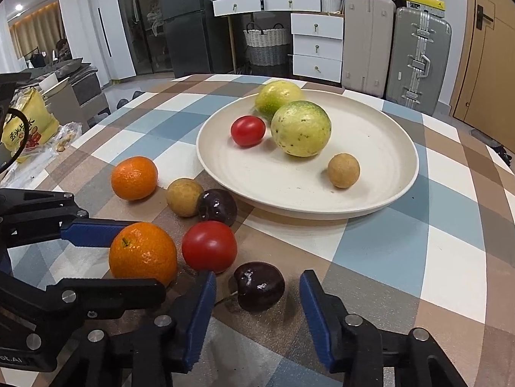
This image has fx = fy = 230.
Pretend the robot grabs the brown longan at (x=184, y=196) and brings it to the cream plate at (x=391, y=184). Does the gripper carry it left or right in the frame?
Right.
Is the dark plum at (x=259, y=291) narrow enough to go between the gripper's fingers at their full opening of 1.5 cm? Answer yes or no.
No.
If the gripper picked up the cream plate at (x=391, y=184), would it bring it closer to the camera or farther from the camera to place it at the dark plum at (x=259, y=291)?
Closer.
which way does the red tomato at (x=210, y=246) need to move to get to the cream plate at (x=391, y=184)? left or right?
Right.
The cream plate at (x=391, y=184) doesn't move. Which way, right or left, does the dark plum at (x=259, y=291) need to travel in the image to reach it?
Right.
